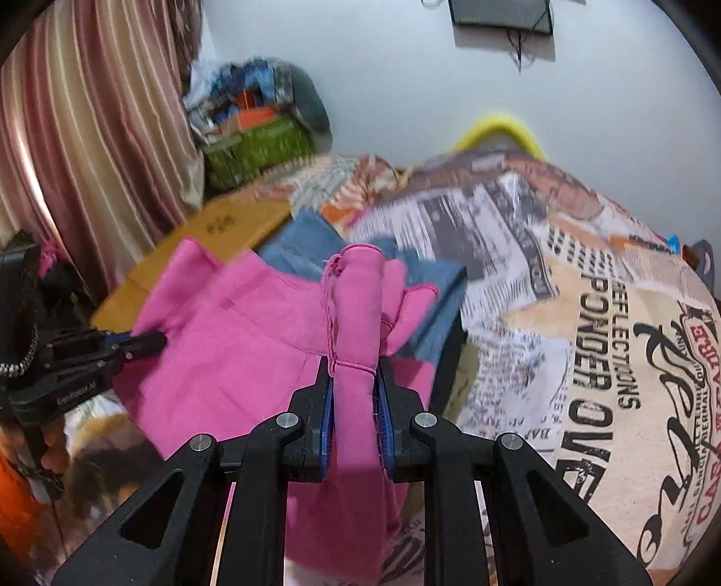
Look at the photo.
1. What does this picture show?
A black two-fingered gripper is holding a piece of bright pink fabric above a bed with a printed cover.
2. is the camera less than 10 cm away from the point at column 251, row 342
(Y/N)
N
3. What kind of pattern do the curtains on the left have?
Vertical stripes
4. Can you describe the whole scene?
In a room with a pale wall and striped curtains, black gripper fingers pinch a pink cloth over a bed whose cover is printed with words and newspaper-like text. A blue folded cloth lies behind the pink one, and a pile of assorted items sits in the back left corner. Another black gripper device is held by a hand at the left edge.
